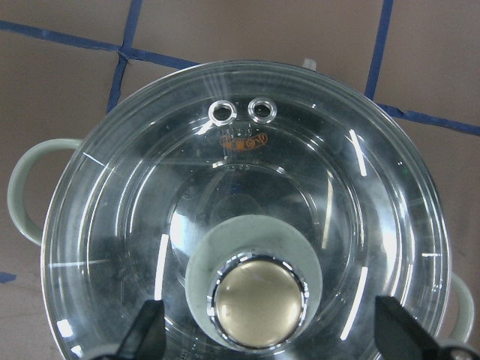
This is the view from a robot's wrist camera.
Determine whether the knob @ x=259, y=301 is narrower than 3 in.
Yes
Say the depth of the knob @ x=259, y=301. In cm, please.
Somewhere near 14.4 cm.
